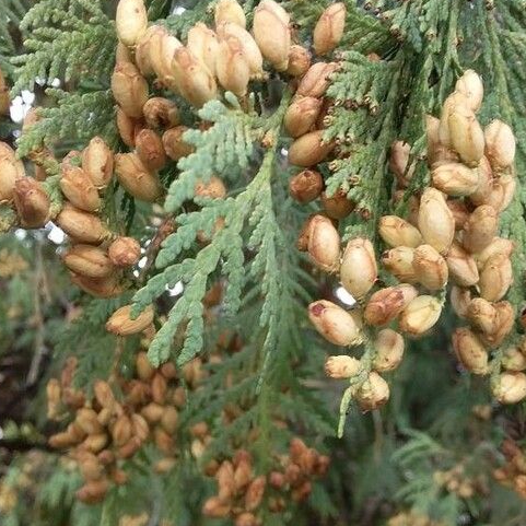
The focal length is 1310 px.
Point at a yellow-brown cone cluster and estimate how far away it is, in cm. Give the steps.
Pixel: (116, 422)
Endpoints: (66, 454), (179, 383)
Apparent size = sqrt((179 - 66)^2 + (454 - 383)^2) = 133 px
Actual size ≈ 3.0 cm
Distance from the camera = focal length * actual size / apparent size = 1310 * 3.0 / 133 = 29.5 cm
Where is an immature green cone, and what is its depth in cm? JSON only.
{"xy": [272, 33], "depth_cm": 18.7}
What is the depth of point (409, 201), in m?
0.196
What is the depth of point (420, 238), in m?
0.184
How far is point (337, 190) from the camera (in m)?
0.192
